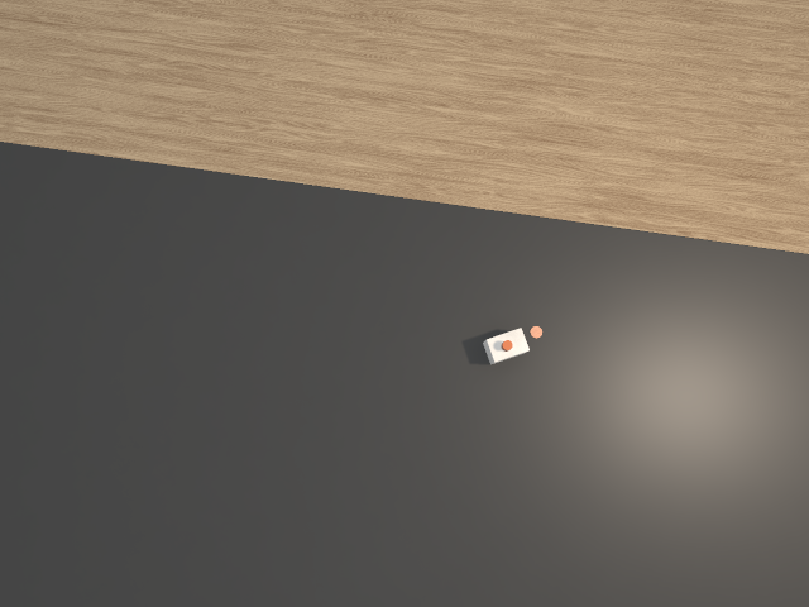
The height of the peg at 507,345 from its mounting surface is 1.9 centimeters.
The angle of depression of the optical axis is 80°.
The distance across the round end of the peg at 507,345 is 1.9 centimeters.
